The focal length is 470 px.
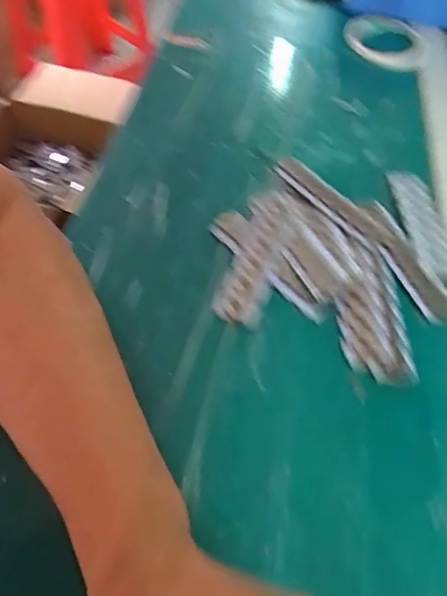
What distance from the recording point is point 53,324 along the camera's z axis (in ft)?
0.90

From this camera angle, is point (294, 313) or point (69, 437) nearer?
point (69, 437)

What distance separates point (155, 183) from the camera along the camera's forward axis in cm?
40.3

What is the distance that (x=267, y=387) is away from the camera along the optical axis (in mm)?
308

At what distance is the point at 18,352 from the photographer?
25.8cm

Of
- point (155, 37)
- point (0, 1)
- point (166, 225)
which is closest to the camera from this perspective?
point (166, 225)

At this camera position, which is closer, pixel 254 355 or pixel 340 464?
pixel 340 464

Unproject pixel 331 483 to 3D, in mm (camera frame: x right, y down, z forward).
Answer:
(62, 105, 279)

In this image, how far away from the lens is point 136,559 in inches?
8.35

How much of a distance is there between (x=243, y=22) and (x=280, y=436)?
49.9 cm

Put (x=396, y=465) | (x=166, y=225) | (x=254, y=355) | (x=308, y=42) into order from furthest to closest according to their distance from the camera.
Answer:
(x=308, y=42), (x=166, y=225), (x=254, y=355), (x=396, y=465)

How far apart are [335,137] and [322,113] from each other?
36 mm

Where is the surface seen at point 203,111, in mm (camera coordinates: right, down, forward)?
(-20, -190, 460)

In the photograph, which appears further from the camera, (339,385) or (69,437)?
(339,385)

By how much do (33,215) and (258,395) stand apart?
183 millimetres

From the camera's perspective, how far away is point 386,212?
379 mm

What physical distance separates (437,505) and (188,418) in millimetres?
152

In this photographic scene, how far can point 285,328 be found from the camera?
1.082ft

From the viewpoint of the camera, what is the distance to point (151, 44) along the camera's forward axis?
1.62m

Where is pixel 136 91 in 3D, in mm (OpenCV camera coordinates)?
(-198, -472, 1037)

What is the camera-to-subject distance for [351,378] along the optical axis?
0.31 metres

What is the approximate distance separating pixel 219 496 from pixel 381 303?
0.17m

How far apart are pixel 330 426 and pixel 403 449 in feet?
0.14
